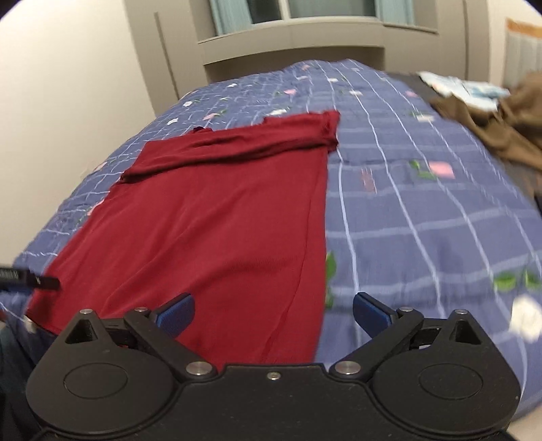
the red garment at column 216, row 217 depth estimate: 26.8cm
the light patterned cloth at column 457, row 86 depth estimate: 76.7cm
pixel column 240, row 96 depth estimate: 82.2cm
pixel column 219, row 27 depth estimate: 162.5cm
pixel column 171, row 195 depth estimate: 34.7cm
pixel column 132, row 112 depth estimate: 155.1cm
